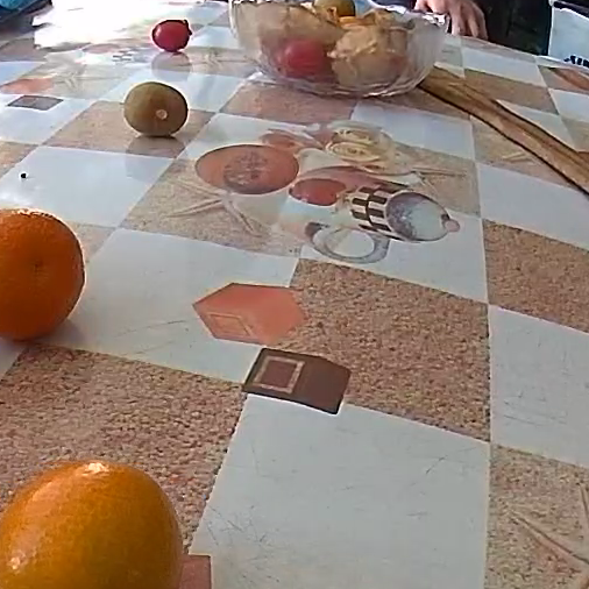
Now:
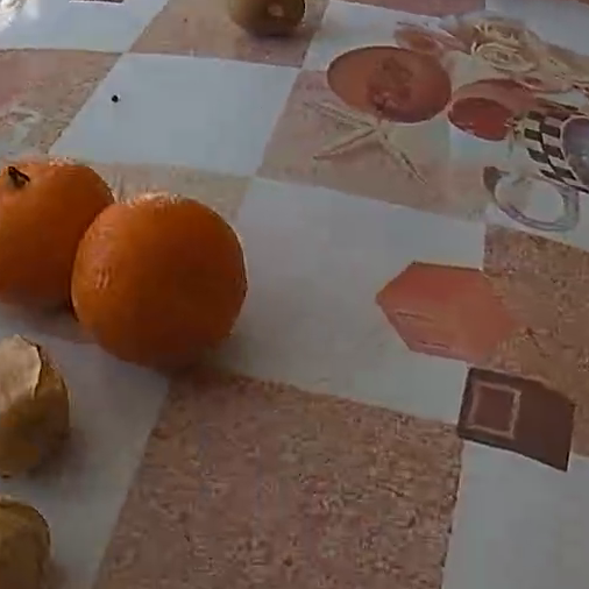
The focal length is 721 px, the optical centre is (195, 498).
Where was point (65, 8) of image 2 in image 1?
[1, 112]
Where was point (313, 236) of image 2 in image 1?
[153, 265]
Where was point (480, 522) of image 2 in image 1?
[252, 445]
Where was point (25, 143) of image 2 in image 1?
out of view
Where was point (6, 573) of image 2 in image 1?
out of view
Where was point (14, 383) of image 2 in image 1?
out of view
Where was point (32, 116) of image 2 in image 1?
out of view
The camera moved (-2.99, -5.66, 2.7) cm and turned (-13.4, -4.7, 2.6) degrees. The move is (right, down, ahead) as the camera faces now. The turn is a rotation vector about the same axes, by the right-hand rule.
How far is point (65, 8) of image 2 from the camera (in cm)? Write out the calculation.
Match in image 1: (1, 112)
Lens distortion: too large to triangulate
Depth: about 24.1 cm
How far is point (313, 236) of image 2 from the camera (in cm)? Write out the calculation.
Match in image 1: (153, 265)
Lens distortion: too large to triangulate
Depth: about 16.9 cm
